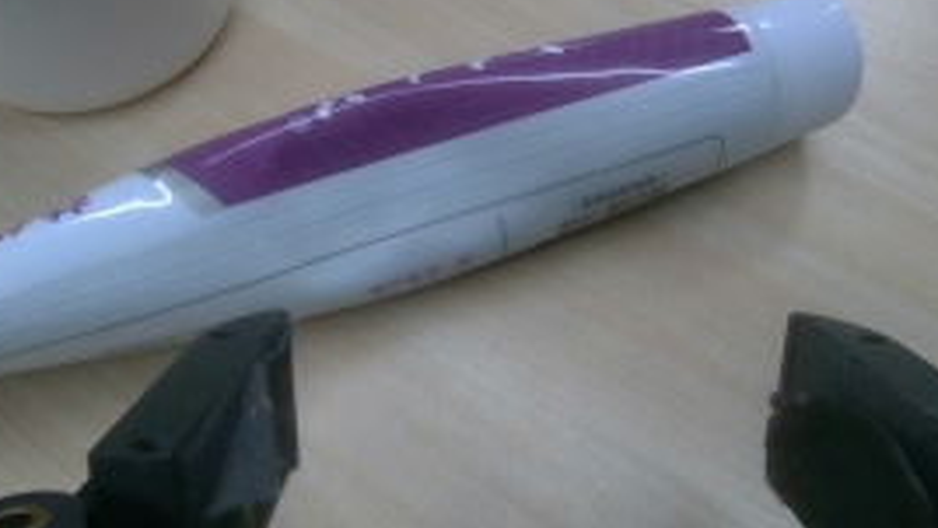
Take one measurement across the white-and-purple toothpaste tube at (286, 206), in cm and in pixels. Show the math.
Real span ~ 3.3 cm
Endpoints: (261, 124), (318, 308)
Span in pixels = sqrt((318 - 261)**2 + (308 - 124)**2) = 193 px
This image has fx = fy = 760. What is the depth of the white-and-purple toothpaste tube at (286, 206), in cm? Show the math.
Depth = focal length * real span / span in pixels = 760 * 3.3 / 193 = 13.0 cm
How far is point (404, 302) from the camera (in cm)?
14.8
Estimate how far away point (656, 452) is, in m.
0.13
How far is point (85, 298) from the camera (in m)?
0.12
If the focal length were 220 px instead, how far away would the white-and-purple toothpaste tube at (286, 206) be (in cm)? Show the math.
Depth = focal length * real span / span in pixels = 220 * 3.3 / 193 = 3.8 cm
